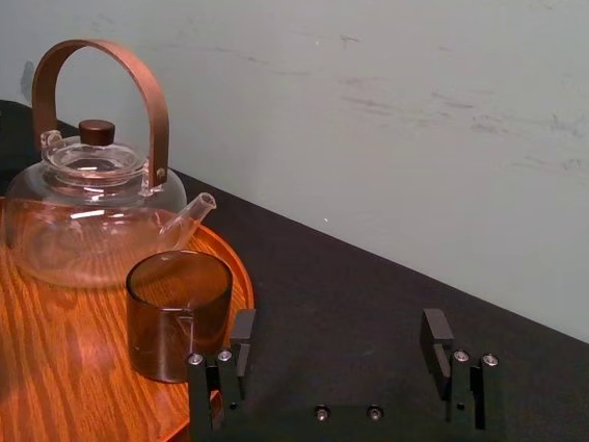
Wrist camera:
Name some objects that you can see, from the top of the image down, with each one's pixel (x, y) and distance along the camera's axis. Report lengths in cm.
- clear glass teapot: [92, 208]; 30.4 cm
- brown glass cup: [165, 326]; 23.2 cm

